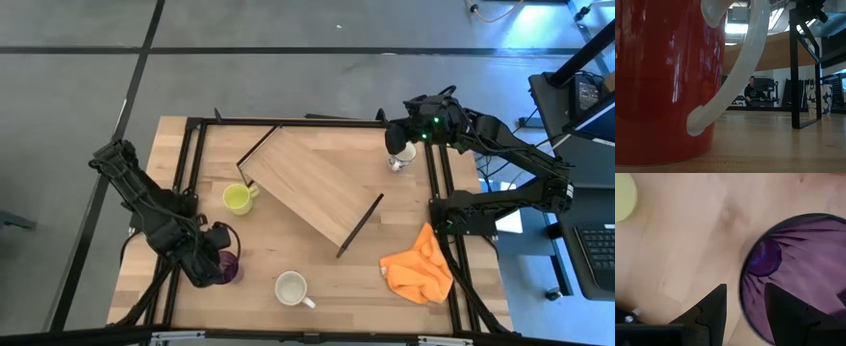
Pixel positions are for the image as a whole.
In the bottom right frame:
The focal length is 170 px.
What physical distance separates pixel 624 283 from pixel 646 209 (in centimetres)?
11.6

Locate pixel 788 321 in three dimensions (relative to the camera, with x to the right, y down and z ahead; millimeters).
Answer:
(23, 25, 69)

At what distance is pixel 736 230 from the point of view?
0.246 meters

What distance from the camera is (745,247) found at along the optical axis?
0.822 feet

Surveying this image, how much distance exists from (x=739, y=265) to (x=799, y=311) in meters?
0.188

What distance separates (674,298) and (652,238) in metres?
0.095

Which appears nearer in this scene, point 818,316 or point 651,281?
point 818,316

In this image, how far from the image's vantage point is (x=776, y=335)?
8.2 cm

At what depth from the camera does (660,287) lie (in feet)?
0.834

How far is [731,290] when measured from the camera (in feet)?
0.852

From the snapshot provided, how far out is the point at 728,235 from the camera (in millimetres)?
247

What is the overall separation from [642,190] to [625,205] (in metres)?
0.041

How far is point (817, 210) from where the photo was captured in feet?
0.809

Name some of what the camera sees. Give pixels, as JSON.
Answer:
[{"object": "purple tumbler", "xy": [808, 270]}]

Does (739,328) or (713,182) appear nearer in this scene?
(713,182)

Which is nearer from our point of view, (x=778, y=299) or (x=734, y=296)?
(x=778, y=299)

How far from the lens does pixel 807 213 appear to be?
0.807ft

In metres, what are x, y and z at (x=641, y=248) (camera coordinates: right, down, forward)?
(-0.131, -0.016, 0.245)
